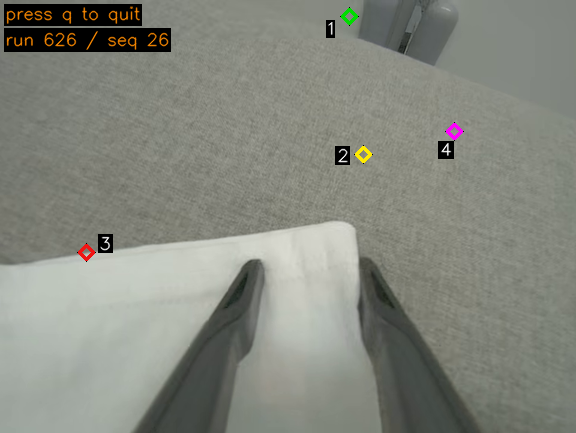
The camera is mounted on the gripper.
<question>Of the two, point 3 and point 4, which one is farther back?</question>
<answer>point 4</answer>
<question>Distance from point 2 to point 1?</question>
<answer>36.0 centimetres</answer>
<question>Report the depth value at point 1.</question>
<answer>39.6 centimetres</answer>
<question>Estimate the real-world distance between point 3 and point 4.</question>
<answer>15.8 centimetres</answer>
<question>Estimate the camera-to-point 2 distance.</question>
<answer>12.6 centimetres</answer>
